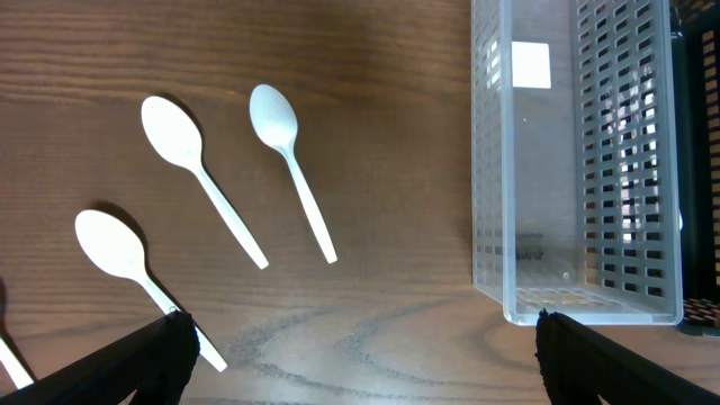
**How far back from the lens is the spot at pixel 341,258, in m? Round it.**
0.32 meters

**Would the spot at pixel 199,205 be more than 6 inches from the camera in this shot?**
yes

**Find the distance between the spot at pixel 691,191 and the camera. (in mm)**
341 millimeters

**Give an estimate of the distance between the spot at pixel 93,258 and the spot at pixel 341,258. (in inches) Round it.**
8 inches

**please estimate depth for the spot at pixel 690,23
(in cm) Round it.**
34 centimeters

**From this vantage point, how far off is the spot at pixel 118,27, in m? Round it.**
0.31 meters

